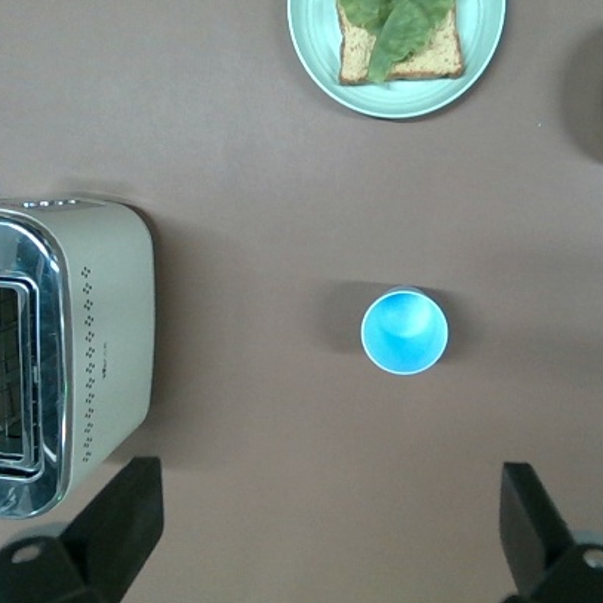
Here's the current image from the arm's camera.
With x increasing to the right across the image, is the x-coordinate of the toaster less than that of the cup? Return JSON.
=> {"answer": "yes"}
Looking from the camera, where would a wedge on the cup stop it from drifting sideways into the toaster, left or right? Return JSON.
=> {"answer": "left"}
